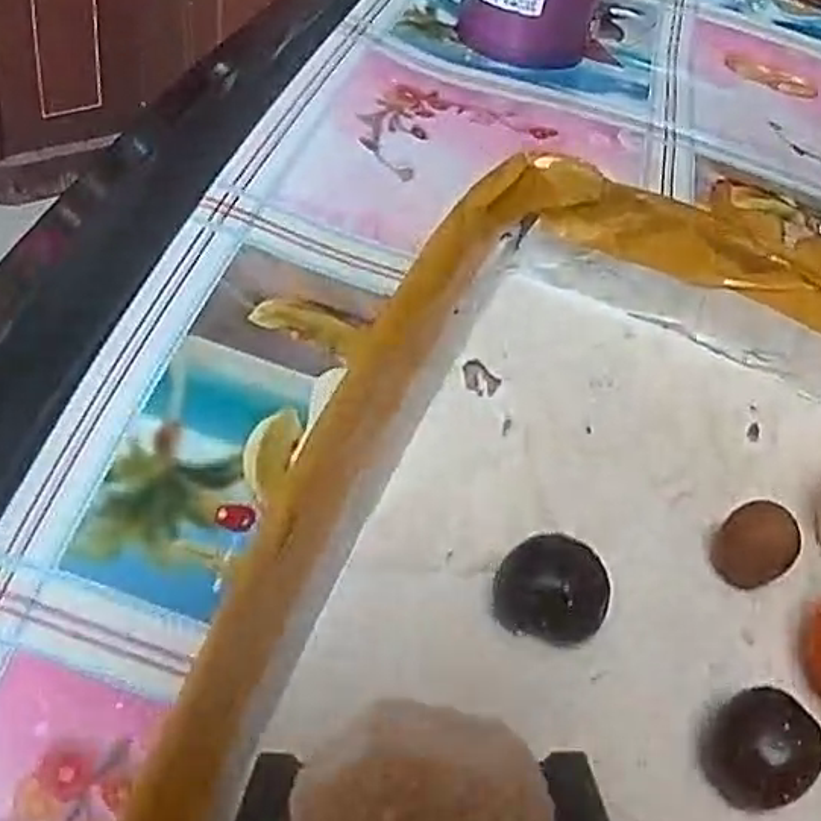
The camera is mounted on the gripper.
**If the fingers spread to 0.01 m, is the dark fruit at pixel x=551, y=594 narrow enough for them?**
no

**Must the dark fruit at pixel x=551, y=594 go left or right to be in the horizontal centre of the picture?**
left

